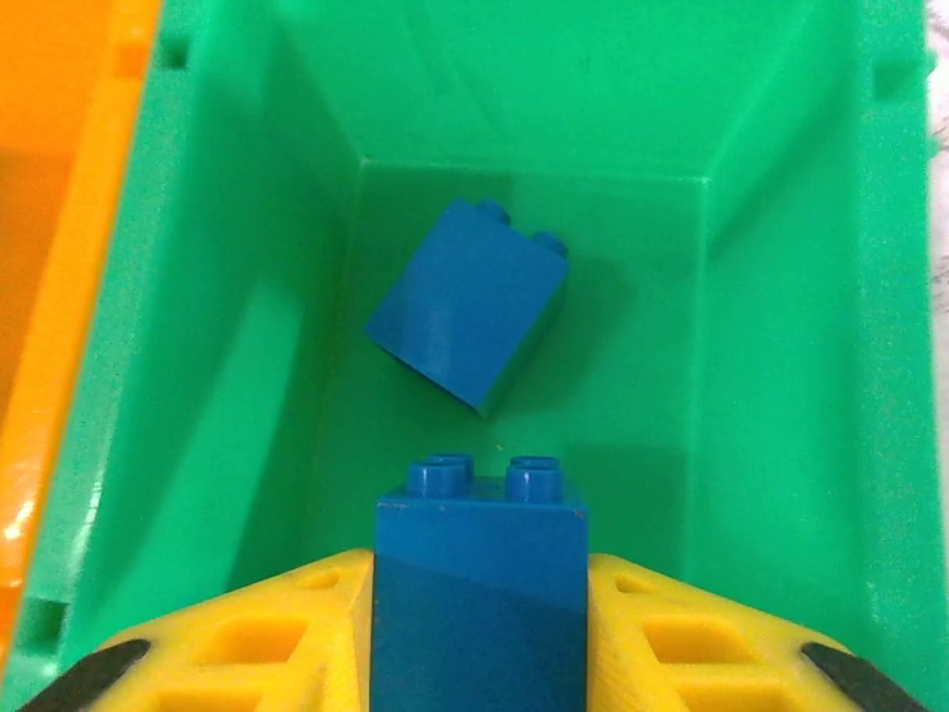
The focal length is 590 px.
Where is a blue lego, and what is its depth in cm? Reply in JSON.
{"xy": [479, 574], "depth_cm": 8.3}
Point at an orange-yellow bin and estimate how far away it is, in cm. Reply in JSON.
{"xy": [74, 55], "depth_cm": 15.5}
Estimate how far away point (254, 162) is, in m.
0.114
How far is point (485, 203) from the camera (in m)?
0.139
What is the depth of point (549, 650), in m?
0.082
